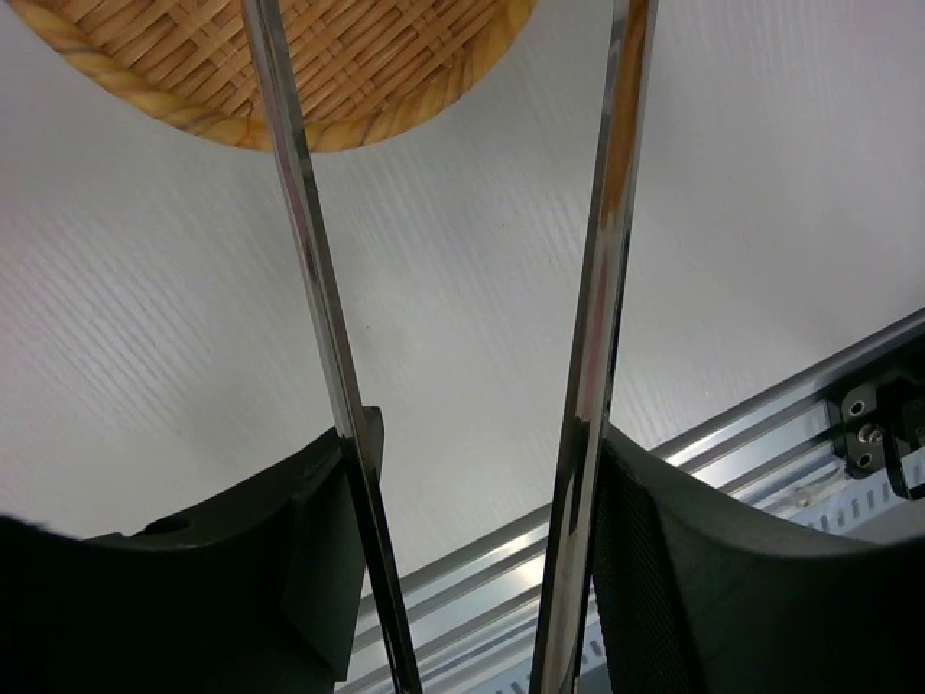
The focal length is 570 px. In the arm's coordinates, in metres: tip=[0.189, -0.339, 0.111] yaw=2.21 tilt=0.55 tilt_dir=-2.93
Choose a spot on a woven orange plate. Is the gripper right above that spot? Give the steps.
Woven orange plate: pixel (380, 65)
Going straight down, the gripper lands at: (418, 311)
Gap right in the picture ≈ -0.011 m
Gap up in the picture ≈ 0.092 m
Picture right, in the arm's axes = (cos(yaw), sin(yaw)) = (cos(2.21), sin(2.21)) = (-0.597, 0.803)
Picture up, in the arm's axes = (-sin(yaw), cos(yaw)) = (-0.803, -0.597)
Move = gap right * picture right + gap up * picture up = -0.011 * (-0.597, 0.803) + 0.092 * (-0.803, -0.597) = (-0.067, -0.064) m
Target = tip + move = (0.189, -0.339) + (-0.067, -0.064) = (0.122, -0.403) m
Length of the move = sqrt((-0.067)^2 + (-0.064)^2) = 0.093 m
Lined up (within 0.02 m)? 0.093 >= 0.02, so no
